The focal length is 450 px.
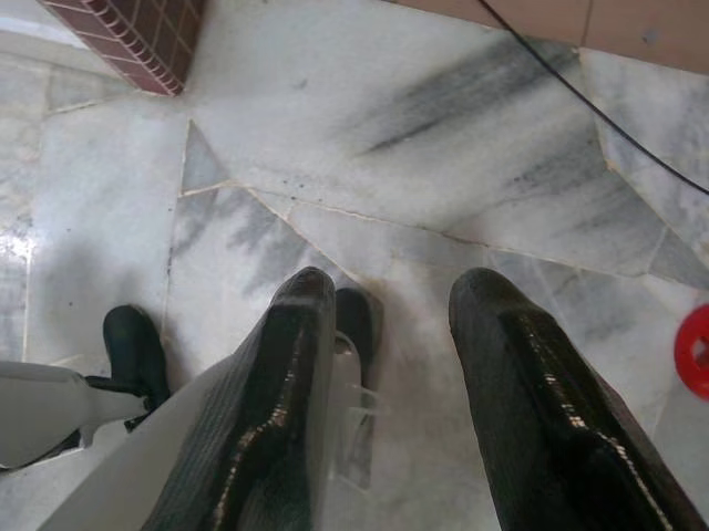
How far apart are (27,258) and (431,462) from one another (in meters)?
0.66

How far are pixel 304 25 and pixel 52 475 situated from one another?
0.75 m

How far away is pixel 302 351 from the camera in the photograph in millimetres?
66

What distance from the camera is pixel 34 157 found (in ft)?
2.14

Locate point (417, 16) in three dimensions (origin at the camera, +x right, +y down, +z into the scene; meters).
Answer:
(0.093, -0.373, 0.677)

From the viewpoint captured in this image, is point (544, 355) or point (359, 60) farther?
point (359, 60)

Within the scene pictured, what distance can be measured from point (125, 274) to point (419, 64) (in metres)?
0.54

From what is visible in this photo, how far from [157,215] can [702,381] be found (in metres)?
0.84

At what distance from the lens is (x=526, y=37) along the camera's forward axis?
0.69m

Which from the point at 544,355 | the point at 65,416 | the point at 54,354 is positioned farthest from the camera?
the point at 54,354

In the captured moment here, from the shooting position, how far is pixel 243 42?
664 millimetres

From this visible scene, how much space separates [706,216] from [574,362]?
2.624 ft

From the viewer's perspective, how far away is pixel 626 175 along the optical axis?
0.68 meters

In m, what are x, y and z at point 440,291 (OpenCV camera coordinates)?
(0.125, 0.046, 0.662)

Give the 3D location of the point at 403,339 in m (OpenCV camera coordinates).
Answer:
(0.071, 0.116, 0.657)

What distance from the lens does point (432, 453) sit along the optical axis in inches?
25.75

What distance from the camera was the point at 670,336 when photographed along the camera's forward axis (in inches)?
26.48

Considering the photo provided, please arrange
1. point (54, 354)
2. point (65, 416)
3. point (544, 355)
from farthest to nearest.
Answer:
1. point (54, 354)
2. point (65, 416)
3. point (544, 355)

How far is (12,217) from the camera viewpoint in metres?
0.65

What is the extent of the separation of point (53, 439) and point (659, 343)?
0.79 m

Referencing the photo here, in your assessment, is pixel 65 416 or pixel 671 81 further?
pixel 671 81

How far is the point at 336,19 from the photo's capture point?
26.43 inches

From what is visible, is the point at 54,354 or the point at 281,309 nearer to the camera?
the point at 281,309
